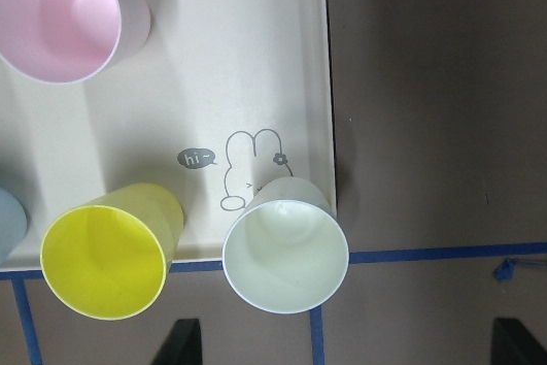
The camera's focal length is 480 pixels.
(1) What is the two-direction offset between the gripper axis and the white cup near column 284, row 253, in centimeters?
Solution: Left by 3.6 cm, down by 3.8 cm.
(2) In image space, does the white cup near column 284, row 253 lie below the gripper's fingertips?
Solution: No.
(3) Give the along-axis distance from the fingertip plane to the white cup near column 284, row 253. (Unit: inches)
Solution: 7.7 in.
